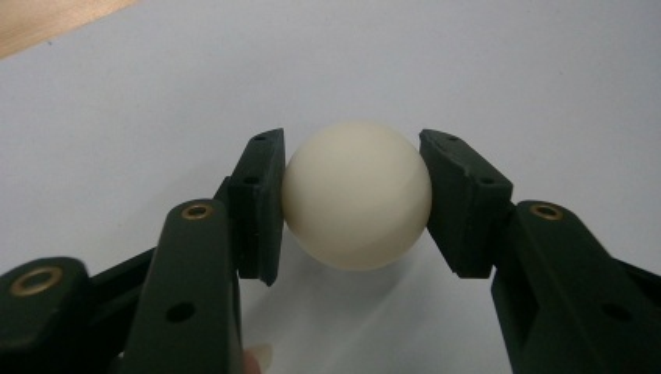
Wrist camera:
Input: Which lies at the greater depth: the white table sheet at <501, 86> or the cream ball at <356, 204>?
Output: The white table sheet
Input: depth from camera for point <376, 28>
Answer in inches.
Output: Around 6.7 inches
Input: how far away is point <69, 114> from the camera in this shot
Answer in inches.
Output: Around 5.2 inches
Input: Distance of point <278, 357> from the lens in inches?
Output: Around 4.0 inches
Input: which one closer to camera, point <487, 181> or point <470, 292>?
Output: Point <487, 181>
Input: Which one is deeper in the image, point <349, 50> or point <488, 183>?
Output: Point <349, 50>
